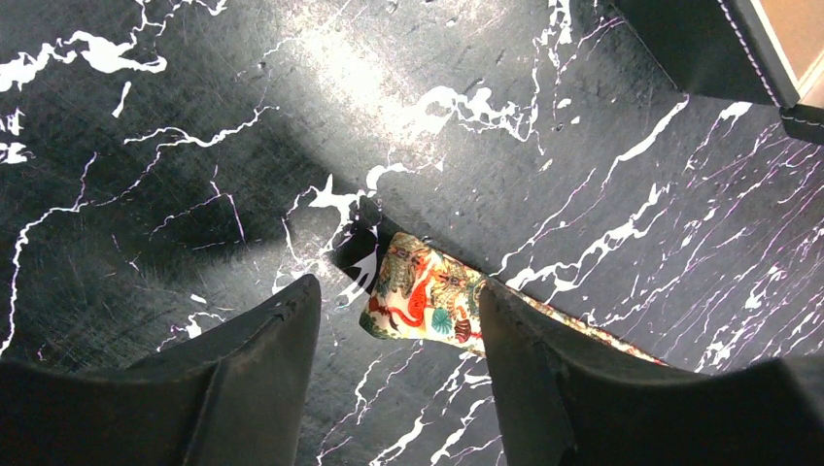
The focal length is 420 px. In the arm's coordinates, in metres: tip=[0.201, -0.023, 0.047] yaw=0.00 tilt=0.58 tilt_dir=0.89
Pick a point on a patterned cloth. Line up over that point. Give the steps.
Patterned cloth: pixel (422, 306)
Where the gripper would land: (394, 282)
Gap right in the image ~ 0.010 m
Gap up in the image ~ -0.012 m
Image right, in the arm's axes = (cos(yaw), sin(yaw)) = (cos(0.00), sin(0.00)) = (1.000, 0.000)
Image up, in the arm's axes = (-sin(yaw), cos(yaw)) = (0.000, 1.000)
Move = gap right * image right + gap up * image up = 0.010 * (1.000, 0.000) + (-0.012) * (0.000, 1.000) = (0.010, -0.012) m
Goal = tip + move = (0.201, -0.023) + (0.010, -0.012) = (0.211, -0.035) m
Distance to move = sqrt(0.010**2 + (-0.012)**2) = 0.016 m
Lined up before the move (within 0.02 m)? 0.016 < 0.02, so yes
